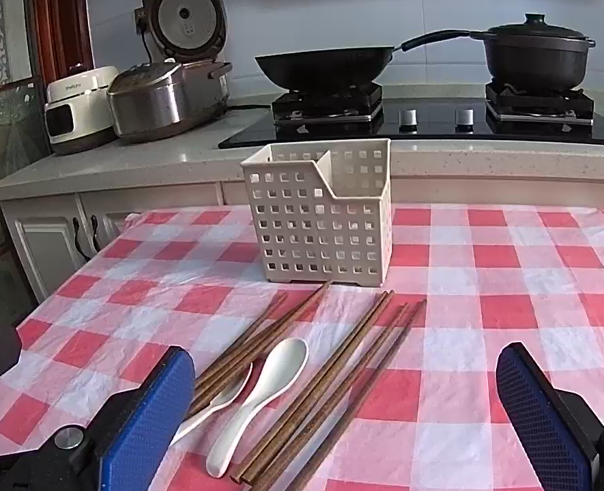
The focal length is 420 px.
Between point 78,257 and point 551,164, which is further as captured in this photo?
point 78,257

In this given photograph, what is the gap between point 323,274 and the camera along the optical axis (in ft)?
1.571

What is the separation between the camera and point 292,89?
2.896 ft

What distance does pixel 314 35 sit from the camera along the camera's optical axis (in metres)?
1.119

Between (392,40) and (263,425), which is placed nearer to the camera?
(263,425)

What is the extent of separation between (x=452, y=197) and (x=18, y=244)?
3.804 feet

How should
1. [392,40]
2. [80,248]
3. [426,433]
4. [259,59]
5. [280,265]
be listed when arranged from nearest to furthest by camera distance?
1. [426,433]
2. [280,265]
3. [259,59]
4. [80,248]
5. [392,40]

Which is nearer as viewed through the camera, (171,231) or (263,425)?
(263,425)

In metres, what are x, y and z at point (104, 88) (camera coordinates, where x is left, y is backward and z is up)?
(0.577, -1.059, 0.443)

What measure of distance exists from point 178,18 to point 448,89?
0.823m

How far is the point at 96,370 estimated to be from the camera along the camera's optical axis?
394 mm

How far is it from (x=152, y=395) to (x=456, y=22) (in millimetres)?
1198

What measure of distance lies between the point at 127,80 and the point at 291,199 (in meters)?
0.736

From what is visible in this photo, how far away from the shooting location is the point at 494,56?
739mm

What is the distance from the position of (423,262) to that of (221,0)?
0.976m

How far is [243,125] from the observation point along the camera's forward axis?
3.213ft

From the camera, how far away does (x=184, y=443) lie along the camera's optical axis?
11.93 inches

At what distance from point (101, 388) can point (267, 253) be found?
0.241 meters

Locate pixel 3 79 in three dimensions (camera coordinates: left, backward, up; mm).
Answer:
(1078, -1130, 571)

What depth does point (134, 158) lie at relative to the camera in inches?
33.71

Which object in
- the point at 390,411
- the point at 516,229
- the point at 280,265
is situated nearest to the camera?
the point at 390,411

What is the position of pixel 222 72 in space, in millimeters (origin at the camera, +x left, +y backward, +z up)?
(225, -1067, 466)

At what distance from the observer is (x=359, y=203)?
1.383ft
